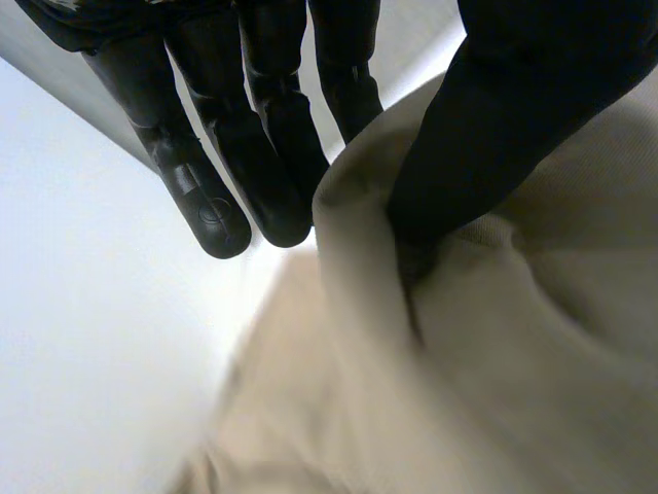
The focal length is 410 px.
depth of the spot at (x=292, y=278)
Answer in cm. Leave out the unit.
52.1
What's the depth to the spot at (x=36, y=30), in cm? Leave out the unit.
56.2
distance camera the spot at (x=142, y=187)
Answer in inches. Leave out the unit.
23.9
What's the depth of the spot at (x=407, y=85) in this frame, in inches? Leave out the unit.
24.0
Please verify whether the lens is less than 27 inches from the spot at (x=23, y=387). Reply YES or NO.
YES
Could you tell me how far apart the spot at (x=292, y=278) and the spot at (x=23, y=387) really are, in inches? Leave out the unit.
12.9
